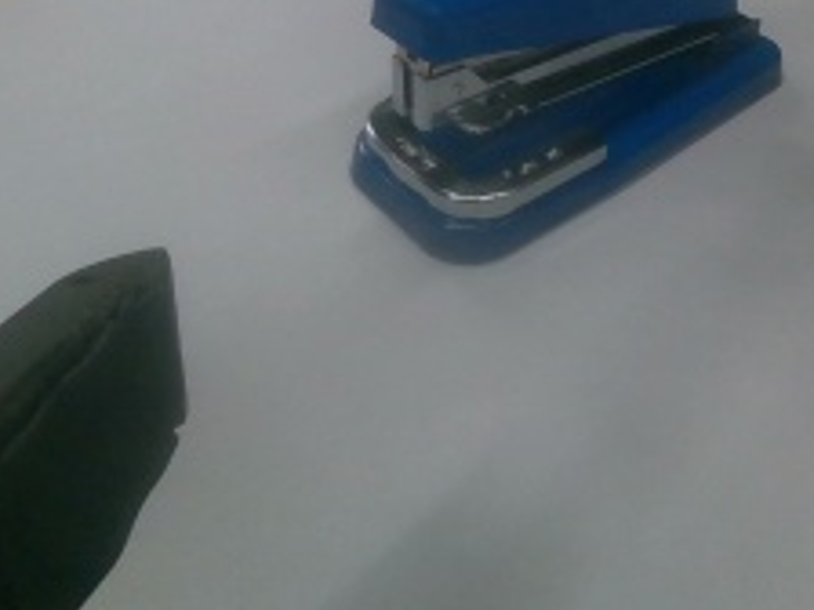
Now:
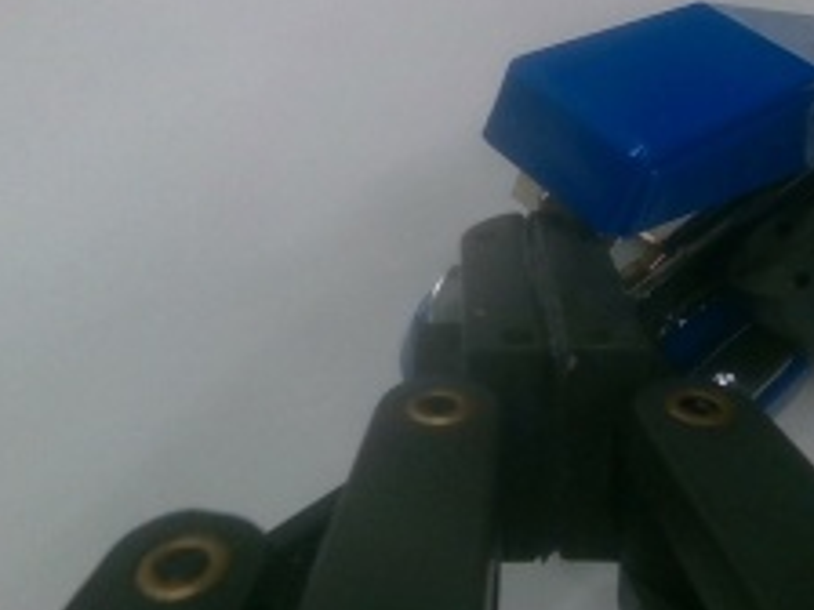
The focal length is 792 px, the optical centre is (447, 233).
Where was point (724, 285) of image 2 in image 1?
[553, 96]
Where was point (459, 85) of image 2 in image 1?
hidden
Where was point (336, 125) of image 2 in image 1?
[320, 45]
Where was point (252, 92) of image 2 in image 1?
[263, 26]
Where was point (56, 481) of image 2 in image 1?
[109, 223]
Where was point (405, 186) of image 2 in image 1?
[364, 79]
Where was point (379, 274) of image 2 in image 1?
[338, 124]
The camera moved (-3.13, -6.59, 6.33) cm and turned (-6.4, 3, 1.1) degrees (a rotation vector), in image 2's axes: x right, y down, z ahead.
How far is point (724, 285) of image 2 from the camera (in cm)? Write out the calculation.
Same point in image 1: (553, 96)
Lens distortion: small
Without the rotation = (553, 96) rotated by (6.4, -3, -1.1) degrees = (510, 2)
Shift in y = 2 - 285 = -283 px
Pixels from centre = 2 - 233 = -231 px
Depth = (focal length * move down - pixels from centre * move ahead) / shift = (792 * (-6.59) - (-231) * 6.33) / (-283) = (-5219.28 - (-1462.23)) / (-283) = -3757.05 / (-283) = 13.3 cm
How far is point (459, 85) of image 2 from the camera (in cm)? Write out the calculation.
Same point in image 1: hidden, so can't triangulate
Depth ~ 20.5 cm
